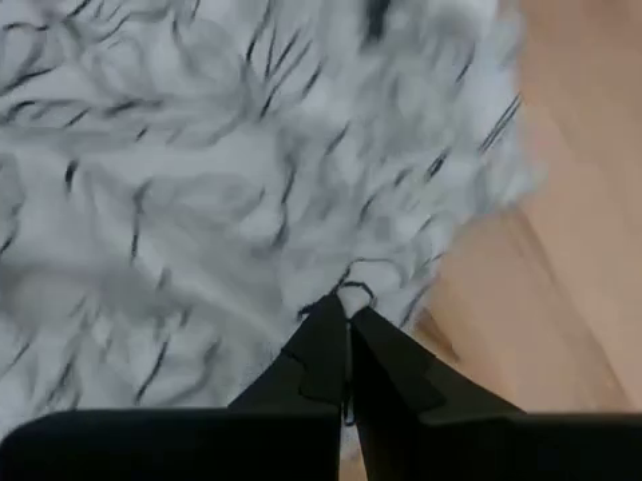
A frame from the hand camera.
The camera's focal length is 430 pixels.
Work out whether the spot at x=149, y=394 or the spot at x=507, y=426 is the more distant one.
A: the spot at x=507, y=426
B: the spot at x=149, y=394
B
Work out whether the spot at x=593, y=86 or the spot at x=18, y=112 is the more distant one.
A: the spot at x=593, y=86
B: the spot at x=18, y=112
A
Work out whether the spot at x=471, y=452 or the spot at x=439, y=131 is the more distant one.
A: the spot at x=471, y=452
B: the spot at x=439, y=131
B
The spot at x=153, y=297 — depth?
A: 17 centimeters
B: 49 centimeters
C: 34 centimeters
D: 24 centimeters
A
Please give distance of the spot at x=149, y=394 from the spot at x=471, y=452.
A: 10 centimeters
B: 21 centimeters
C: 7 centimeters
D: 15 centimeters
D
